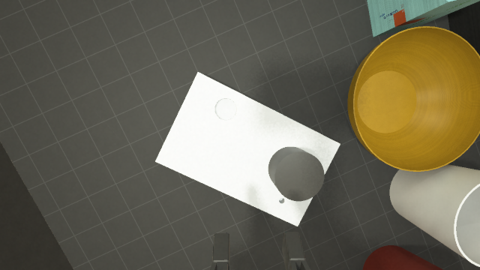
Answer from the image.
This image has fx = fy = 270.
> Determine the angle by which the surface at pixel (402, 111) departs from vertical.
approx. 90 deg
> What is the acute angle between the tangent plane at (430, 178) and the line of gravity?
approx. 3 deg
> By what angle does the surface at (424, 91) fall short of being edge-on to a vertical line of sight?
approx. 46 deg
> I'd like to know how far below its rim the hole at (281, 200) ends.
approx. 0.3 in
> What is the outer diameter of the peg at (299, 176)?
approx. 1.6 in
